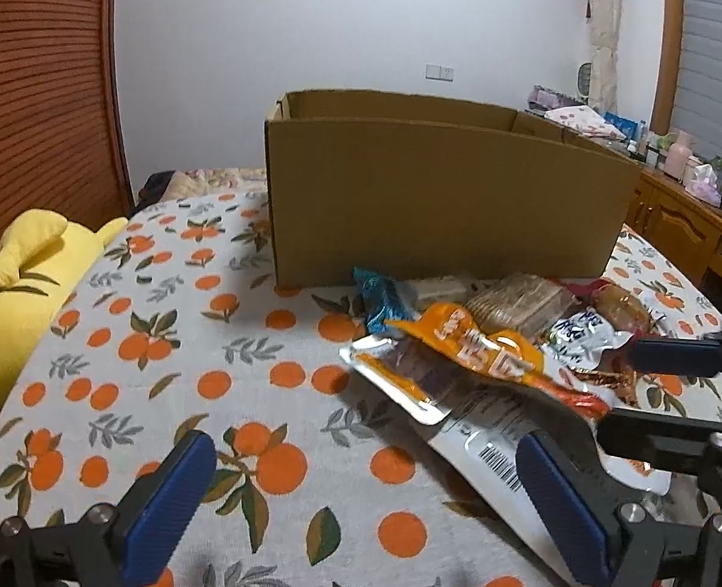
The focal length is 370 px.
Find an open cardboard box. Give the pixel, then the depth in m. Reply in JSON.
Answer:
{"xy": [444, 205], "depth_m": 0.245}

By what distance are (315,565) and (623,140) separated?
2.138 metres

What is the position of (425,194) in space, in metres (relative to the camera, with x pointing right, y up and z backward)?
(0.042, 0.066, -0.238)

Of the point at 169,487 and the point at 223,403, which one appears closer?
the point at 169,487

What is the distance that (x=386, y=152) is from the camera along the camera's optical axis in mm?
216

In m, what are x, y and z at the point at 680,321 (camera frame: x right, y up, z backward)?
(0.315, -0.018, -0.266)

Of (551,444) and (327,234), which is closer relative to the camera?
(551,444)

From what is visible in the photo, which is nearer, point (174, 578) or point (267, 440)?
point (174, 578)

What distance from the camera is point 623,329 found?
0.715 ft

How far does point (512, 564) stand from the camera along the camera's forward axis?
116 millimetres

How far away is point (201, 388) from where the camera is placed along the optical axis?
0.623 feet

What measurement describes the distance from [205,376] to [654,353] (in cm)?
24.6

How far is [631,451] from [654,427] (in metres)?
0.013

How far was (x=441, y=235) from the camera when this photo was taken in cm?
26.0

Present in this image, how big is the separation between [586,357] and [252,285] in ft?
0.789

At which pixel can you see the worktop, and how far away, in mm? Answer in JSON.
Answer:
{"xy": [252, 531], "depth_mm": 128}

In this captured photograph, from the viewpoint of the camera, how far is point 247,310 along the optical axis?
249 millimetres

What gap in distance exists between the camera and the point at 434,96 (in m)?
0.408

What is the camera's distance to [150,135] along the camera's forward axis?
1788mm
